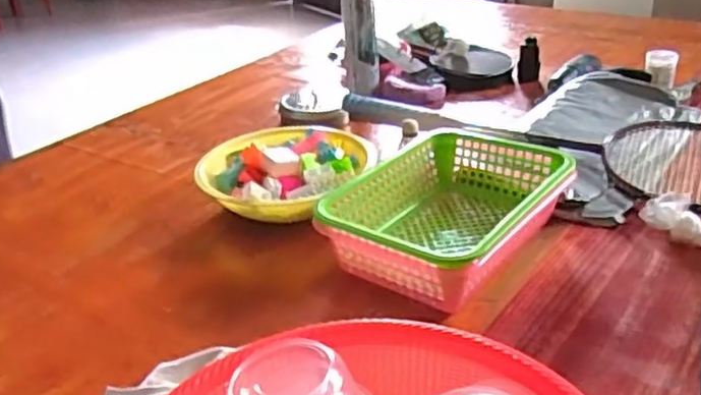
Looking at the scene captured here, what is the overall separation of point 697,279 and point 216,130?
84.4 centimetres

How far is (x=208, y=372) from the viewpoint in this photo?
54.1 cm

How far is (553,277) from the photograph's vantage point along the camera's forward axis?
81.9cm

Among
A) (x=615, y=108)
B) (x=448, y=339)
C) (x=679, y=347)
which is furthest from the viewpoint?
(x=615, y=108)

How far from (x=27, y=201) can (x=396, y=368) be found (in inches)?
31.07

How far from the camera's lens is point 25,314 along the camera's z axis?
82.4cm

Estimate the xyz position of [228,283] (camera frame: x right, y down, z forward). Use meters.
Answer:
(-0.148, 0.104, 0.857)

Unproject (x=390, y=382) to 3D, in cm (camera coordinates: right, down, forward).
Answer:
(3.1, 14.6, 55.9)

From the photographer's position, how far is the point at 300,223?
0.937 meters

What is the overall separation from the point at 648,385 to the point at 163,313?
20.36 inches

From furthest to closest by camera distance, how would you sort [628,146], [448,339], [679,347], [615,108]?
1. [615,108]
2. [628,146]
3. [679,347]
4. [448,339]

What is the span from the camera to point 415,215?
934 millimetres

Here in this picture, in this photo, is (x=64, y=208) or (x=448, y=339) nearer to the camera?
(x=448, y=339)

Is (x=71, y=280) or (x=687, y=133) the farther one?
(x=687, y=133)

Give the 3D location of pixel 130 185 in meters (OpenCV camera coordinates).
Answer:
(-0.354, -0.019, 1.135)

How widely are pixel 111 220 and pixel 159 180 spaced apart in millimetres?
143

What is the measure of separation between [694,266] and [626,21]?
1036 millimetres

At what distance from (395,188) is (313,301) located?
203 millimetres

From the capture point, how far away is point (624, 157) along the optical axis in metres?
1.005

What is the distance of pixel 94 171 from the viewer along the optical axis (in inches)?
47.03

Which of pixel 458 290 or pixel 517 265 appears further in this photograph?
pixel 517 265

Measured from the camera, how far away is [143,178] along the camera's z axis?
1158 millimetres

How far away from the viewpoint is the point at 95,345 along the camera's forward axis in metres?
0.756
